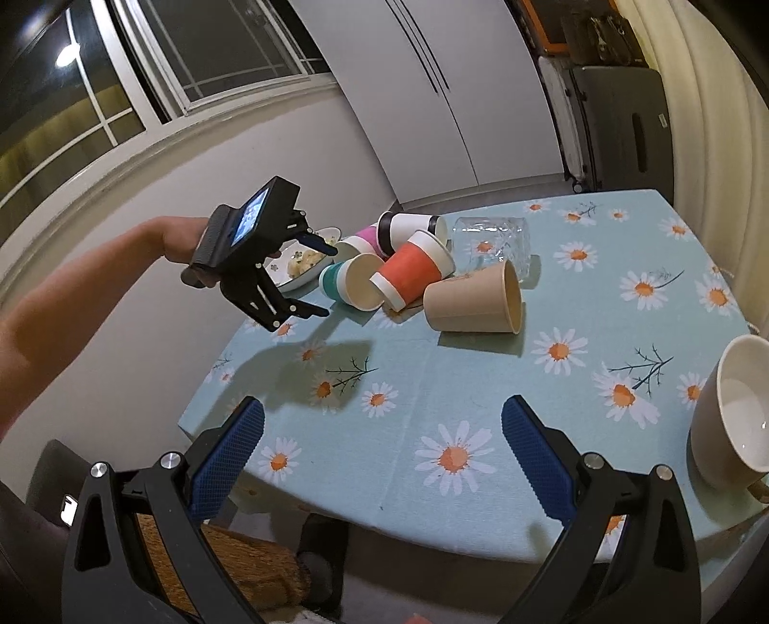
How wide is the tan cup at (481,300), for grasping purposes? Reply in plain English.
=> It measures about 2 inches.
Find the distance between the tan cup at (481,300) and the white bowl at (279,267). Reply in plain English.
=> Just about 20 inches.
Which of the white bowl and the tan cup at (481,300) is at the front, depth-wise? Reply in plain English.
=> I'd say the tan cup.
